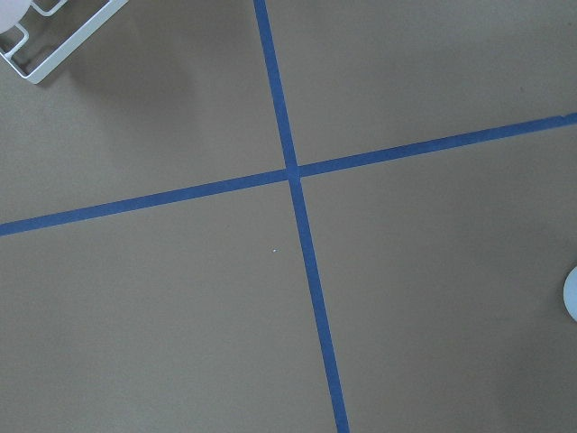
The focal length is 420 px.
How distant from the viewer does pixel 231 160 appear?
359 mm

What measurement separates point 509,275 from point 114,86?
0.37 meters

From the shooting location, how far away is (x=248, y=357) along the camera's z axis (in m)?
0.35

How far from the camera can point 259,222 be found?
0.36m

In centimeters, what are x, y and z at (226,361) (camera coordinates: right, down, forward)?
(-5.3, 12.0, 35.5)

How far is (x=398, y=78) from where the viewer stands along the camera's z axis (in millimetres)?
358

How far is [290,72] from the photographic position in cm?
36.0

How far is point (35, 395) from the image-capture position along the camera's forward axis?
0.36 metres

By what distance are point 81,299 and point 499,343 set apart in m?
0.35

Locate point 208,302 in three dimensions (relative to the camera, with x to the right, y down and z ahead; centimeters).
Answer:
(-6.8, 7.1, 35.6)

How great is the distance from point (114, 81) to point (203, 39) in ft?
0.28

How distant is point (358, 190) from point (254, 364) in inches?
6.75

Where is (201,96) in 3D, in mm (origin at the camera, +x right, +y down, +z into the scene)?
(-75, -105, 361)

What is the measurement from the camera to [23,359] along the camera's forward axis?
0.36 metres

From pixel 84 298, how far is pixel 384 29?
13.59 inches

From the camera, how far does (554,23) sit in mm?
357

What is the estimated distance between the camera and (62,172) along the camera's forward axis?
14.25 inches
